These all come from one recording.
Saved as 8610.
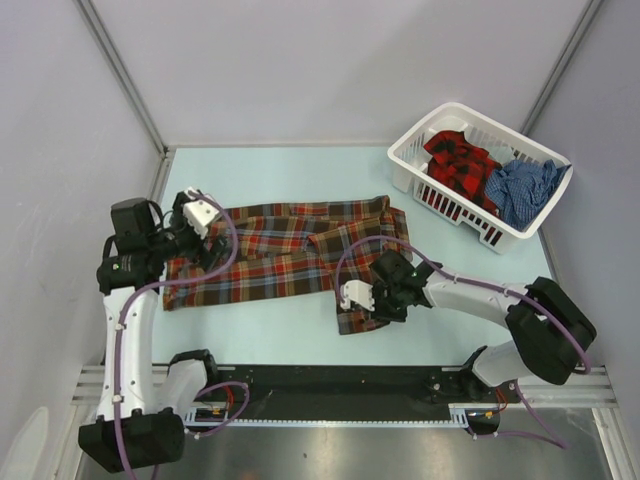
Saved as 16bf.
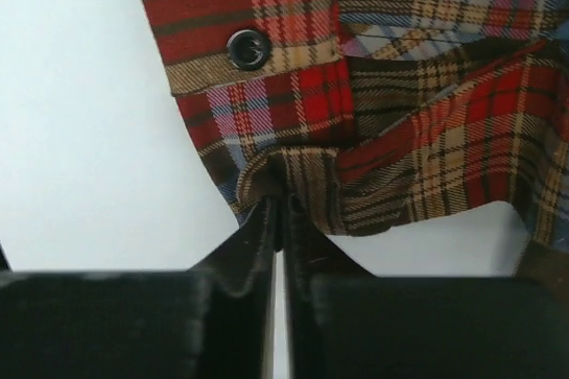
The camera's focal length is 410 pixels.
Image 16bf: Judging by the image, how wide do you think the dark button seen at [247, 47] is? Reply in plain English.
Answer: It measures about 1.2 centimeters.
